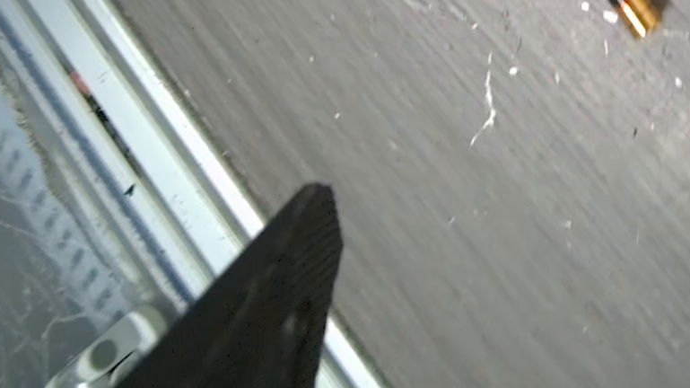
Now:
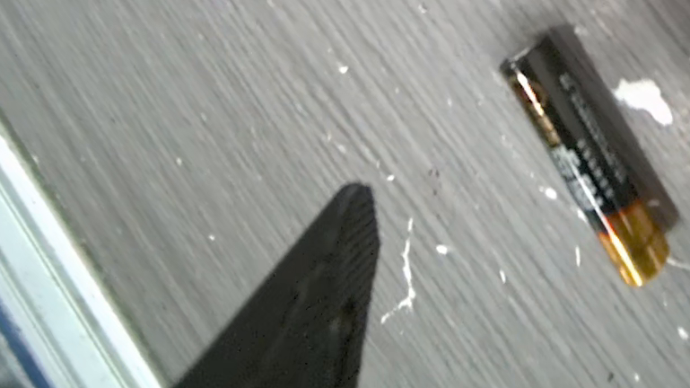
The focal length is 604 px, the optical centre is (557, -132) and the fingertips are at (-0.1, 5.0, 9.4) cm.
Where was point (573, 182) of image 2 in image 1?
out of view
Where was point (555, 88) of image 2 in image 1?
out of view
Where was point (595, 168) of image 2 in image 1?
out of view
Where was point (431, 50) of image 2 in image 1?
out of view
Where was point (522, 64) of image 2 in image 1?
out of view
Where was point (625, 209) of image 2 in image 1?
out of view
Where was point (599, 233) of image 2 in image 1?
[616, 7]
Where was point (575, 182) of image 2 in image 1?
out of view
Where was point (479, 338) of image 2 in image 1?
[543, 131]
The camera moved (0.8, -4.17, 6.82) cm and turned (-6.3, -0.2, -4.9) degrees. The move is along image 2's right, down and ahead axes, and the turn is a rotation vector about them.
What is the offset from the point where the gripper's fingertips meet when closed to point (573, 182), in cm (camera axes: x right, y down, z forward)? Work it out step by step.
In image 1: out of view, so can't triangulate
Depth ≈ 10.7 cm
Right of the camera ≈ 0.3 cm
Down from the camera ≈ 5.2 cm
From the fingertips = (right, down, depth) - fingertips = (0.3, 5.2, 10.7) - (-0.1, 5.0, 9.4) = (0.4, 0.2, 1.3) cm
Between the fingers? maybe
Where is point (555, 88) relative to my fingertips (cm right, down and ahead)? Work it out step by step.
In image 1: out of view, so can't triangulate
Depth ≈ 10.9 cm
Right of the camera ≈ 0.0 cm
Down from the camera ≈ 3.7 cm
From the fingertips = (right, down, depth) - fingertips = (0.0, 3.7, 10.9) - (-0.1, 5.0, 9.4) = (0.1, -1.3, 1.5) cm
Between the fingers? no
